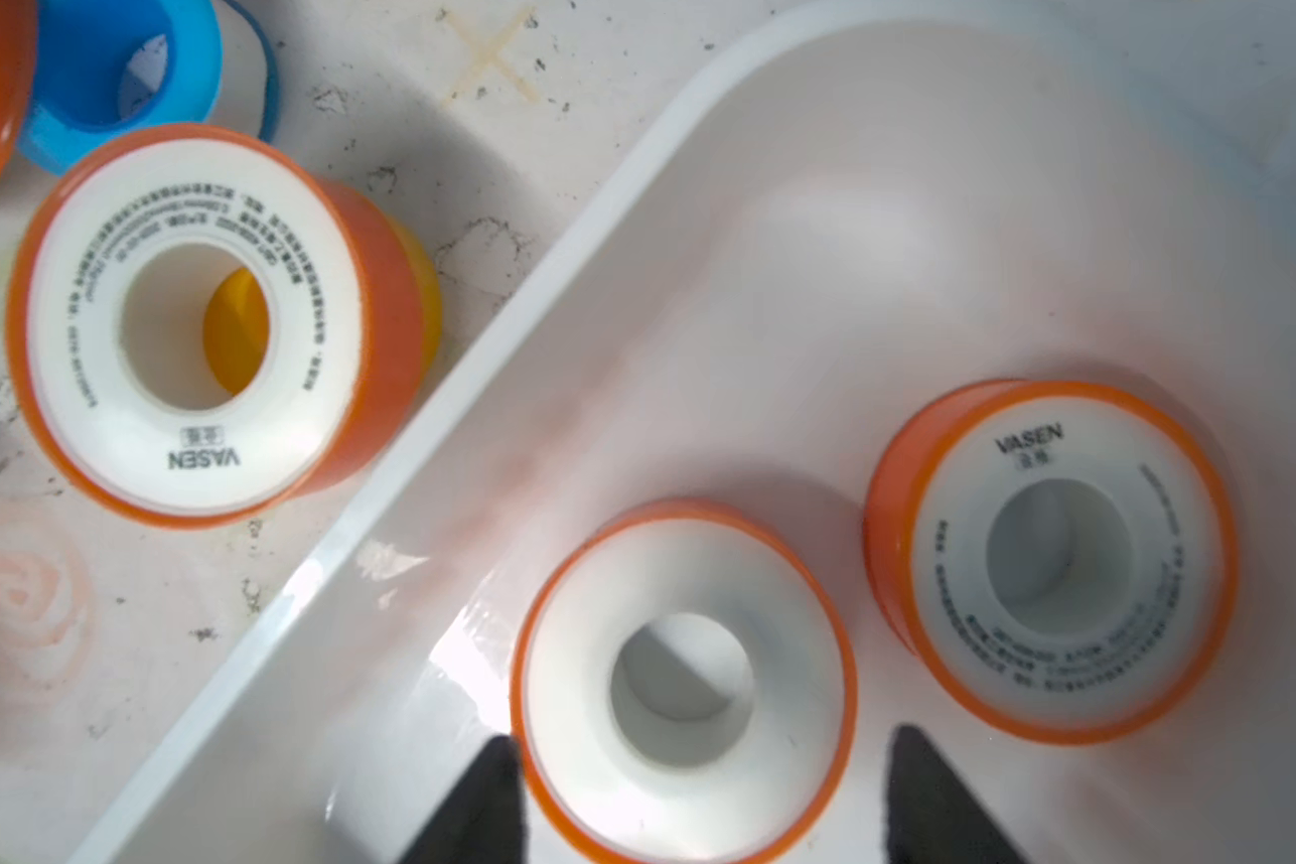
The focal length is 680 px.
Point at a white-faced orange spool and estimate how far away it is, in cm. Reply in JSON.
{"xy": [184, 207], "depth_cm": 13.5}
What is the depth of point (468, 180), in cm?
17.5
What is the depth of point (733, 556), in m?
0.142
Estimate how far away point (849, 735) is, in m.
0.139
